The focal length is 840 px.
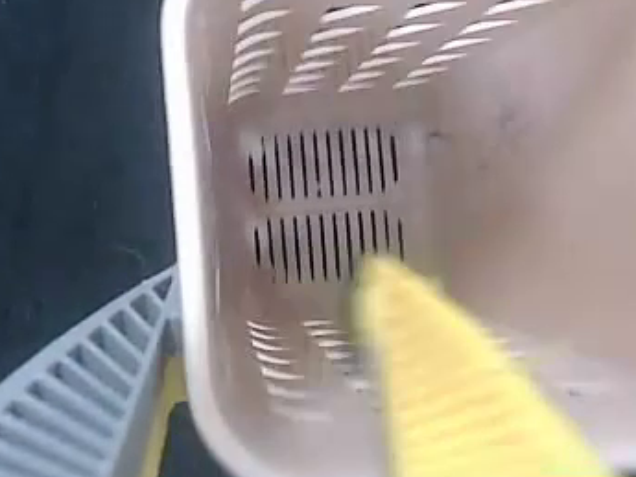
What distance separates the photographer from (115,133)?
9.99 inches

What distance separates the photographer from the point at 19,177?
0.825ft

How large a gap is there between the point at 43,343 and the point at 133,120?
7.2 cm

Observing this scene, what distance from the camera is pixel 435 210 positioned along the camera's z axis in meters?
0.23

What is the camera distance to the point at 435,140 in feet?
0.76

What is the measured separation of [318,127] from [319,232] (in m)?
0.03

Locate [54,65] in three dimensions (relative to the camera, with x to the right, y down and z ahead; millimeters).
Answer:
(-81, -53, 252)

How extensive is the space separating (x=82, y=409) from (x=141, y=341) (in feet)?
0.05

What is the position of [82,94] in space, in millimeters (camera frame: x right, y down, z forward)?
(-73, -44, 253)

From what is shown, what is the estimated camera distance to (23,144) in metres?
0.25

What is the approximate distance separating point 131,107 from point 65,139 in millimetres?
22

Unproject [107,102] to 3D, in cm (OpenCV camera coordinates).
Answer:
(-6.5, -4.2, 25.4)

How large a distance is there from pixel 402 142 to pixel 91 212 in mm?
97

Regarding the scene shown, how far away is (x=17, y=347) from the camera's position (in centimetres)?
25.0

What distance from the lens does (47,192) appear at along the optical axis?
25.2cm

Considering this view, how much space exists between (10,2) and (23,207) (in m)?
0.06

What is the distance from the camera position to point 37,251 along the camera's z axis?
252 mm

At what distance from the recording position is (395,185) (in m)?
0.23
